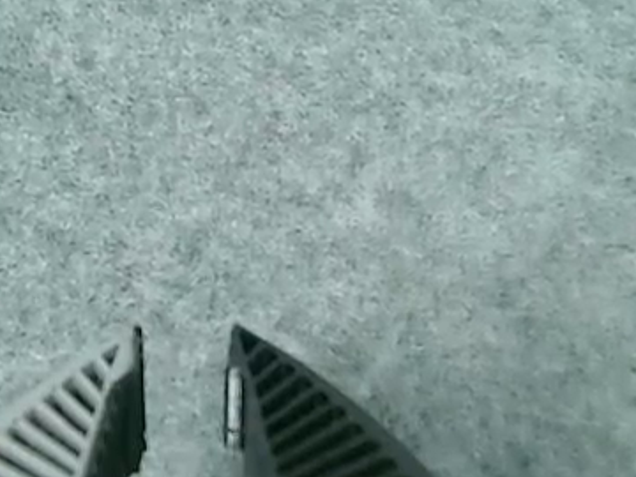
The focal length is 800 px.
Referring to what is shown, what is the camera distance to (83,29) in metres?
0.199

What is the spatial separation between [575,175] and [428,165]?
0.035 metres

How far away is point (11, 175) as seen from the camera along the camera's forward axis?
0.596 feet

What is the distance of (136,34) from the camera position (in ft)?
0.657

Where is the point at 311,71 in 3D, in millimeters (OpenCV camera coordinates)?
(-2, -42, 203)

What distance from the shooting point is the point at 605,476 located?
0.174 meters

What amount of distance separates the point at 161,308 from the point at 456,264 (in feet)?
0.223

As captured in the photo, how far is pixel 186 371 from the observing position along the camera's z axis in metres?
0.170

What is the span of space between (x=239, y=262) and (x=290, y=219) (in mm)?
16

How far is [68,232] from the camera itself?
178 millimetres

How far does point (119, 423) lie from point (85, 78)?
0.113 meters

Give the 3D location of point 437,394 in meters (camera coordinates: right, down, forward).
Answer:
(0.025, 0.033, 0.175)

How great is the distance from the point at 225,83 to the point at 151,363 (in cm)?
7.3

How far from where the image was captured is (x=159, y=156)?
18.8 centimetres

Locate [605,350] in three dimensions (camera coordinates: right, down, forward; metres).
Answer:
(0.062, 0.025, 0.184)

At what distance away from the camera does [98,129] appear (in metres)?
0.188

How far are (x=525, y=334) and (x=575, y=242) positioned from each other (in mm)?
27

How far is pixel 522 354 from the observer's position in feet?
0.593
